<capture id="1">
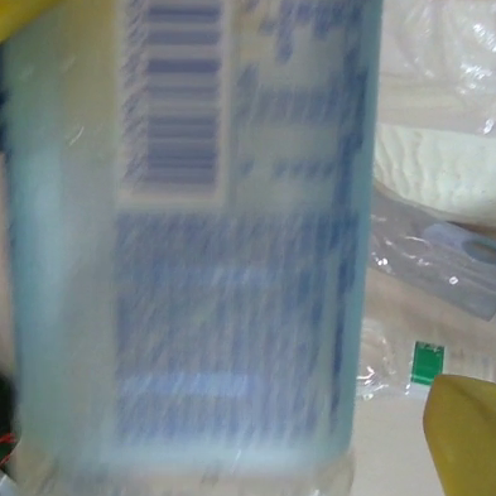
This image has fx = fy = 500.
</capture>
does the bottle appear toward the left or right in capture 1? right
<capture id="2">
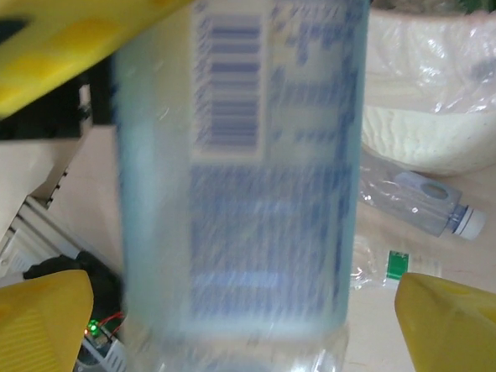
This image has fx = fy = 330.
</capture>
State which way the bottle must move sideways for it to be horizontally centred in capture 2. left
